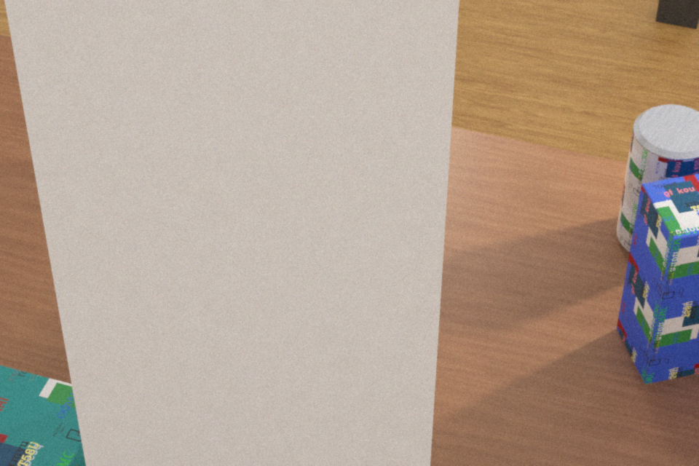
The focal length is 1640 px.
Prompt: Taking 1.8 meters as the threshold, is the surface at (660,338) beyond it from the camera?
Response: No

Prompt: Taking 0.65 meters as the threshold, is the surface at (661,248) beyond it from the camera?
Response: Yes

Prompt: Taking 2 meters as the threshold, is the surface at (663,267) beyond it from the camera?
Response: No

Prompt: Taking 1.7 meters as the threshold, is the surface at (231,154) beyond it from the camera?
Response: No

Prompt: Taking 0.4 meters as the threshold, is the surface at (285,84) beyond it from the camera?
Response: Yes

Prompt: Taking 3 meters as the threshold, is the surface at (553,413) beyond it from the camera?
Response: No

